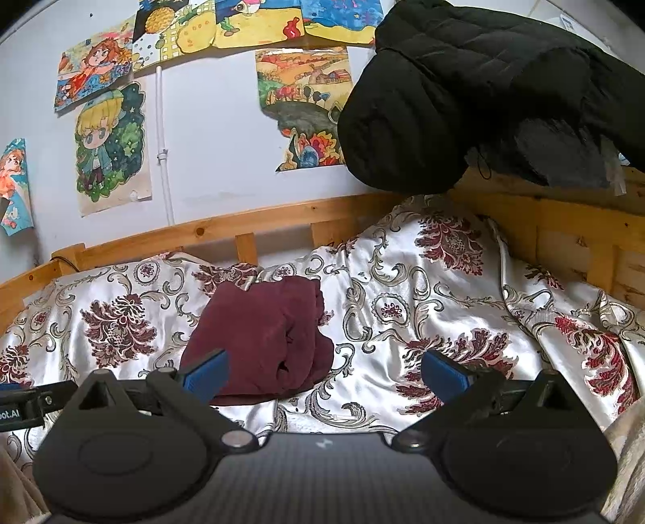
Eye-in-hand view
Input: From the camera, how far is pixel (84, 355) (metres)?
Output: about 0.377 metres
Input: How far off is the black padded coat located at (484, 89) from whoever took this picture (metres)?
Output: about 0.330 metres
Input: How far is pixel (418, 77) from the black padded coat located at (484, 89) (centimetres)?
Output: about 12.7 centimetres
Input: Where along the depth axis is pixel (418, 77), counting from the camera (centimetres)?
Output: about 40.9 centimetres
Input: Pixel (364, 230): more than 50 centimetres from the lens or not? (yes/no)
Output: yes
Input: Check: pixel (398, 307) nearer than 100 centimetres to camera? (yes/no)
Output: yes
